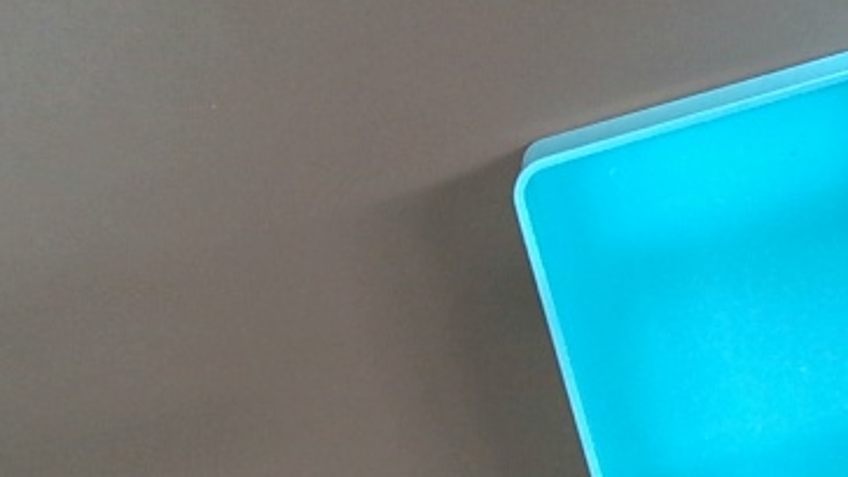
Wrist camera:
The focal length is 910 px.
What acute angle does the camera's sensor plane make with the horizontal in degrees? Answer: 14 deg
